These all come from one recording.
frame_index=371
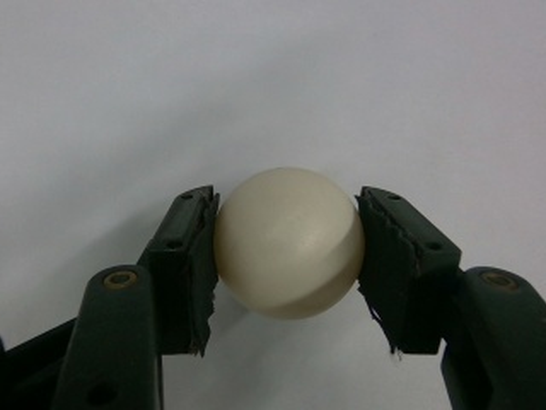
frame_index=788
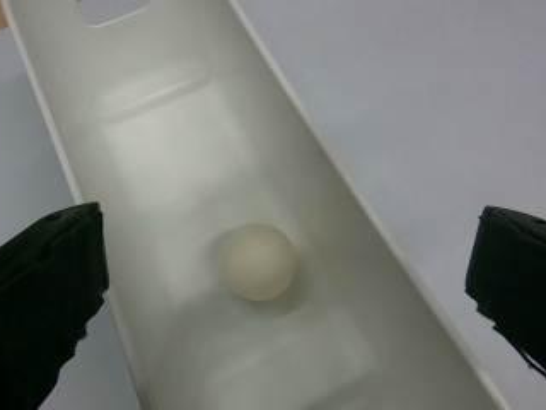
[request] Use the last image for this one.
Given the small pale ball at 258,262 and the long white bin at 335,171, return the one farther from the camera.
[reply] the small pale ball
